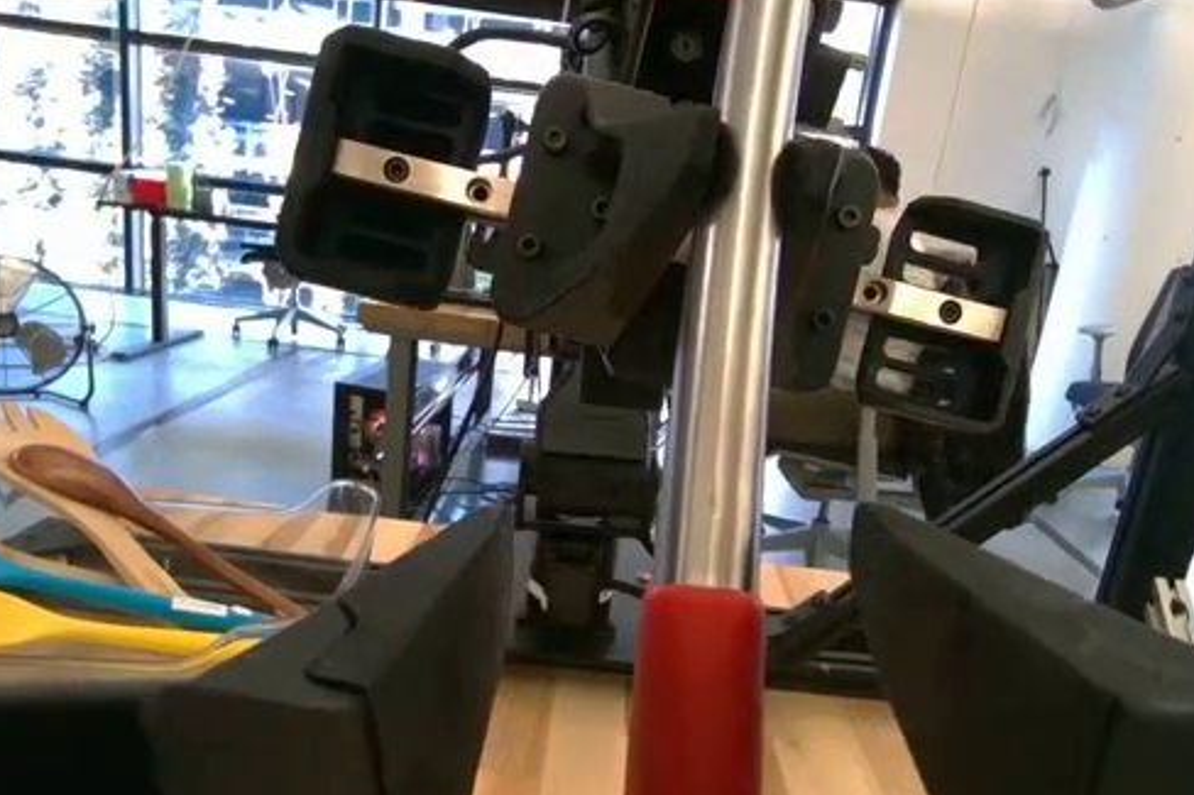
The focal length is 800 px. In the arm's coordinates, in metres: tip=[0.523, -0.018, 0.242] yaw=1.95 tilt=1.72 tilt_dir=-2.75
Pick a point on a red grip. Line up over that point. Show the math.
Red grip: at (698, 713)
Going straight down, the gripper lands at: (692, 539)
Offset right in the picture ≈ 0.001 m
Offset up in the picture ≈ -0.022 m
Picture right, in the arm's axes = (cos(yaw), sin(yaw)) = (cos(1.95), sin(1.95)) = (-0.370, 0.929)
Picture up, in the arm's axes = (-sin(yaw), cos(yaw)) = (-0.929, -0.370)
Move = offset right × picture right + offset up × picture up = 0.001 × (-0.370, 0.929) + (-0.022) × (-0.929, -0.370) = (0.020, 0.009) m
New position = tip + move = (0.523, -0.018) + (0.020, 0.009) = (0.543, -0.009) m
Length of the move = √(0.020² + 0.009²) = 0.022 m
Lined up before moving (within 0.02 m)? 0.022 ≥ 0.02, so no
